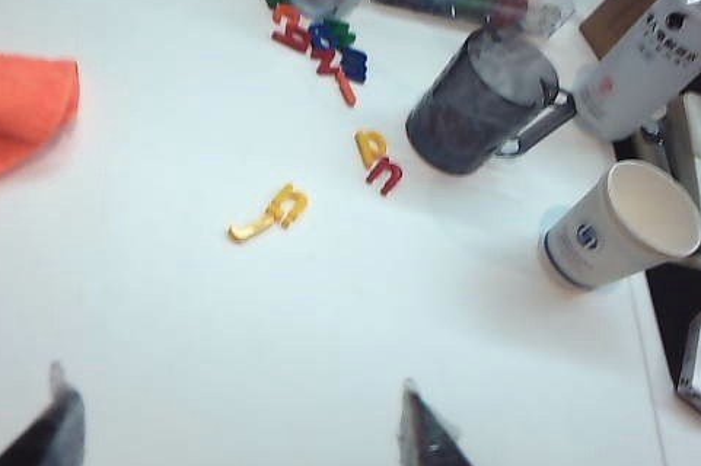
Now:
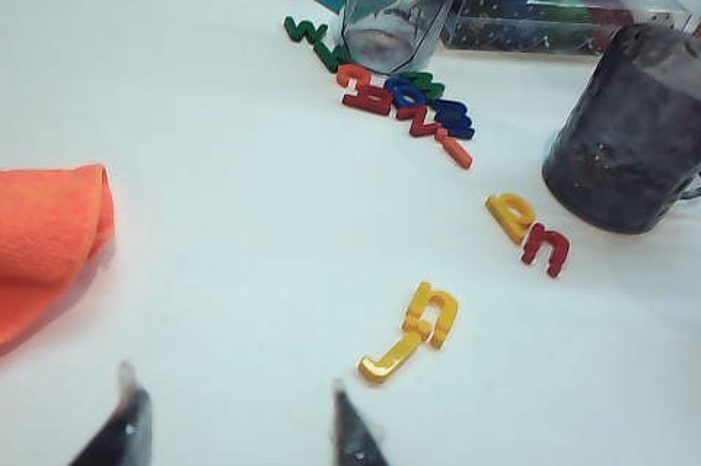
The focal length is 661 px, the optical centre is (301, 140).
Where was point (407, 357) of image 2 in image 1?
[263, 230]
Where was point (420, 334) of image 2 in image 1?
[275, 217]
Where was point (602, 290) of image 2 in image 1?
[415, 210]
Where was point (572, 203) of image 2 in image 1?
[417, 145]
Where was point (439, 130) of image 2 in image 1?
[340, 72]
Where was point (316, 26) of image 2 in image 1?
out of view
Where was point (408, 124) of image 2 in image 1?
[318, 63]
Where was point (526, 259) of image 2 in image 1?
[369, 180]
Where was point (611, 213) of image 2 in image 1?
[441, 158]
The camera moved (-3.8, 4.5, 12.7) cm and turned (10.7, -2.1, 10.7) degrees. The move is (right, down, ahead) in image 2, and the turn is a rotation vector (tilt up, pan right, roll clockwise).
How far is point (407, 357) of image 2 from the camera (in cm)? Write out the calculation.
Same point in image 1: (263, 230)
Lens distortion: small
With the camera's turn undone = (263, 230) rotated by (-10.7, 2.1, -10.7) degrees = (316, 363)
Disparity in x = 316 − 407 = -91 px
Pixels from centre = 316 − 301 = 15 px
Depth = (focal length × move right − pixels from centre × move ahead) / disparity = (661 × (-3.8) − 15 × 12.7) / (-91) = (-2511.8 − 190.5) / (-91) = -2702.3 / (-91) = 29.7 cm
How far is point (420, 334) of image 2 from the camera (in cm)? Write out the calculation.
Same point in image 1: (275, 217)
Lens distortion: small
With the camera's turn undone = (275, 217) rotated by (-10.7, 2.1, -10.7) degrees = (326, 347)
Disparity in x = 326 − 420 = -94 px
Pixels from centre = 326 − 301 = 25 px
Depth = (focal length × move right − pixels from centre × move ahead) / disparity = (661 × (-3.8) − 25 × 12.7) / (-94) = (-2511.8 − 317.5) / (-94) = -2829.3 / (-94) = 30.1 cm
